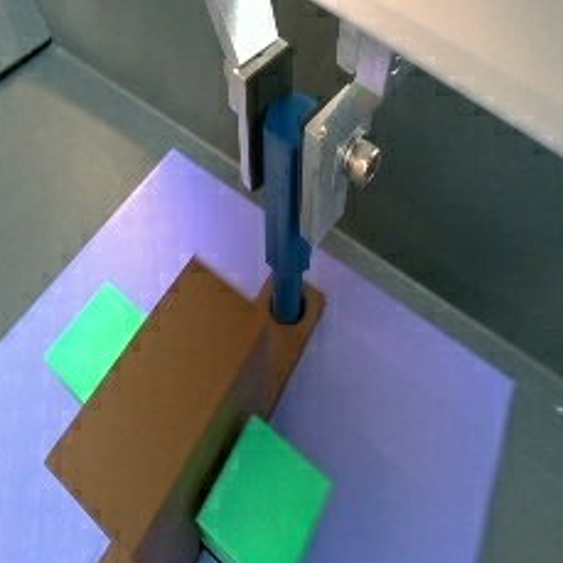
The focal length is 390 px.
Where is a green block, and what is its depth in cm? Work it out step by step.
Location: (259, 519)
Opposite edges: (216, 485), (311, 532)
Apparent size = √((311 − 216)² + (532 − 485)²) = 106 px
Actual size ≈ 3.0 cm
Distance = focal length × actual size ÷ apparent size = 390 × 3.0 ÷ 106 = 11.0 cm
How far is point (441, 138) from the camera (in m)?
0.240
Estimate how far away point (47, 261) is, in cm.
28.1
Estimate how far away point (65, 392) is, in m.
0.184
